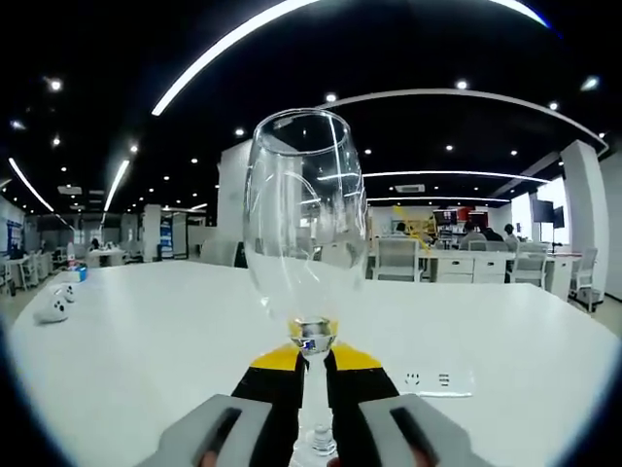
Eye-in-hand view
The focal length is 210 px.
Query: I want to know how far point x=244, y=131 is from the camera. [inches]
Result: 109.3
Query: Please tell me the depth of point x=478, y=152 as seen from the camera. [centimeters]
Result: 275.6
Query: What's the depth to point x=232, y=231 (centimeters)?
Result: 250.7
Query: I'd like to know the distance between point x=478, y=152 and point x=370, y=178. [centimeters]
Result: 259.8
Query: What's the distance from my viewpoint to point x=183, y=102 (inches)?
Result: 72.6
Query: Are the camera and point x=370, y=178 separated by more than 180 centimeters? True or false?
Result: true
